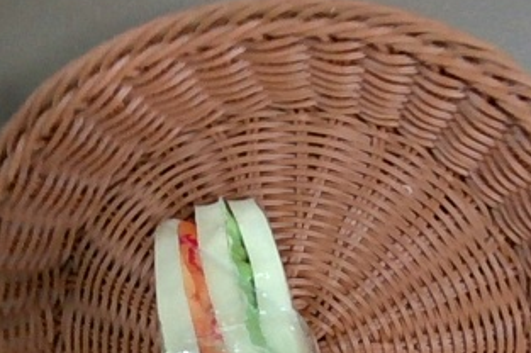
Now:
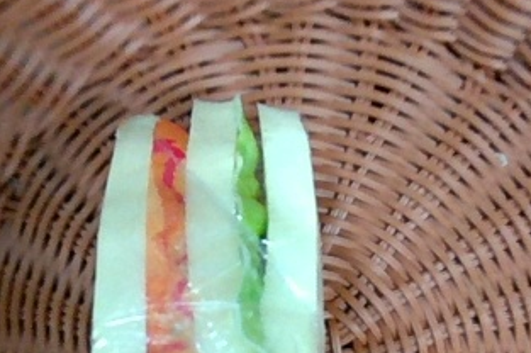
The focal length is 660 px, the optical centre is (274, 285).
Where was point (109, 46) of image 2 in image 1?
[119, 160]
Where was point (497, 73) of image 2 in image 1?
[394, 128]
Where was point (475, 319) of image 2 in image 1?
[408, 306]
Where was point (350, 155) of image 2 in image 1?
[299, 206]
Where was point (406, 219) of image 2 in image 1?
[346, 244]
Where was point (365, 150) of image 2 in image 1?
[309, 200]
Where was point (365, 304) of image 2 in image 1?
[328, 308]
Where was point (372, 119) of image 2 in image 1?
[310, 178]
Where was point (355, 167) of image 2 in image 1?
[304, 213]
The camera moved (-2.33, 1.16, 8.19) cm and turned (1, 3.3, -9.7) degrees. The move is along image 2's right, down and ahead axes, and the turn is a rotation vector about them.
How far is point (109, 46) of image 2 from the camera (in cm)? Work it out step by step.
Same point in image 1: (119, 160)
Lens distortion: small
With the camera's turn undone = (119, 160) rotated by (-1, -3.3, 9.7) degrees = (102, 142)
Disparity in y = 142 - 46 = 96 px
Pixels from centre = 142 - 285 = -143 px
Depth = (focal length * move down - pixels from centre * move ahead) / disparity = (660 * 1.16 - (-143) * 8.19) / 96 = (765.6 - (-1171.17)) / 96 = 1936.77 / 96 = 20.2 cm
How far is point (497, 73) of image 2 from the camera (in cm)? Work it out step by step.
Same point in image 1: (394, 128)
Lens distortion: small
With the camera's turn undone = (394, 128) rotated by (-1, -3.3, 9.7) degrees = (378, 160)
Disparity in x = 378 - 497 = -119 px
Pixels from centre = 378 - 274 = 104 px
Depth = (focal length * move right - pixels from centre * move ahead) / disparity = (660 * (-2.33) - 104 * 8.19) / (-119) = (-1537.8 - 851.76) / (-119) = -2389.56 / (-119) = 20.1 cm
